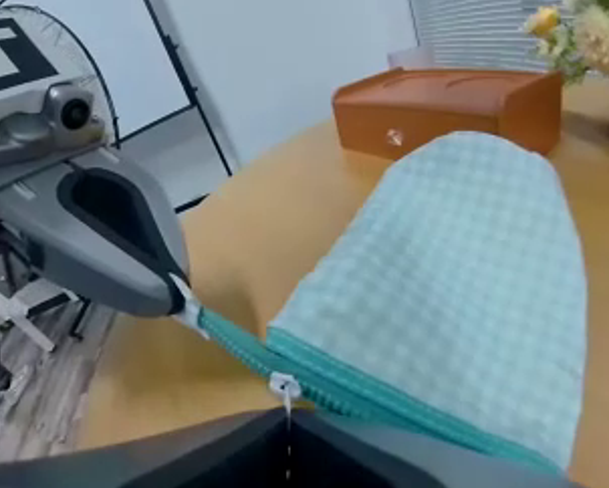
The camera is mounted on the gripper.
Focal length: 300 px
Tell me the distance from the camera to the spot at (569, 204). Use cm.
21.0 cm
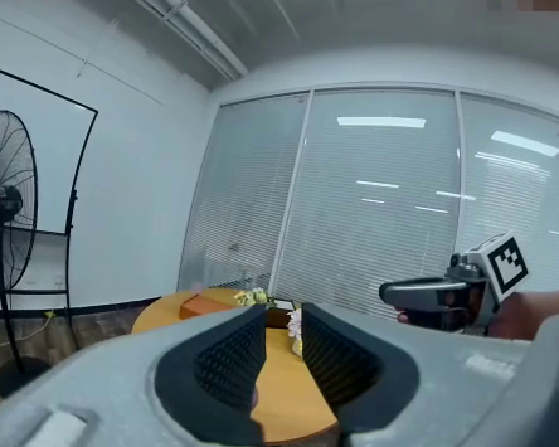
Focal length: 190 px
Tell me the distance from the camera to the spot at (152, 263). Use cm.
189.6 cm
